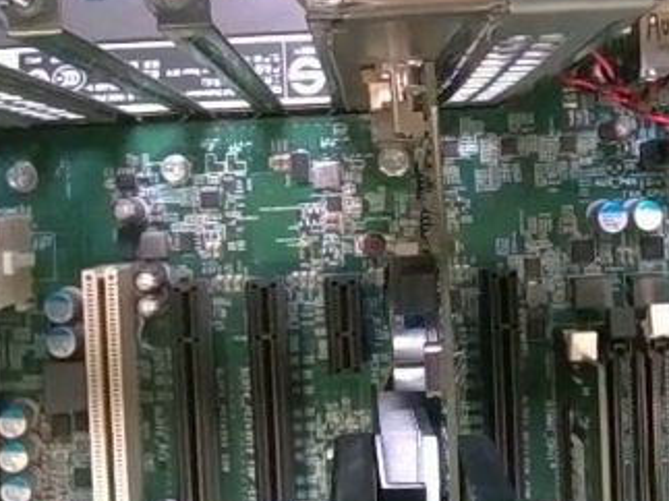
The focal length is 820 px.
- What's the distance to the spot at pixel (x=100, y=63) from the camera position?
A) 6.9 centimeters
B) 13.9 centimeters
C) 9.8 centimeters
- B
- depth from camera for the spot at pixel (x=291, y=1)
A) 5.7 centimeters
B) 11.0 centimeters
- B
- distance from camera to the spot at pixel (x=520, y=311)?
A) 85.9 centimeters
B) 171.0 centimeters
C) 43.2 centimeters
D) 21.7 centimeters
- D
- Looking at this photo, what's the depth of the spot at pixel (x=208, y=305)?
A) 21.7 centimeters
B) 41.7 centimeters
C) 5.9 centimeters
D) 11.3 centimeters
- A
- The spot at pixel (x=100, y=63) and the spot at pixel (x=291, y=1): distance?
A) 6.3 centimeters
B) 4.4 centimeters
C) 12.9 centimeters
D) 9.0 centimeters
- B
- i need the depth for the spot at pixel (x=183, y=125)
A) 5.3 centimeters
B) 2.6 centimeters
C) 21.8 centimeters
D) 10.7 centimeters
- C
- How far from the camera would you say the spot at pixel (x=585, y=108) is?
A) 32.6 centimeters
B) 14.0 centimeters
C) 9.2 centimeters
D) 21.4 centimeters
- D
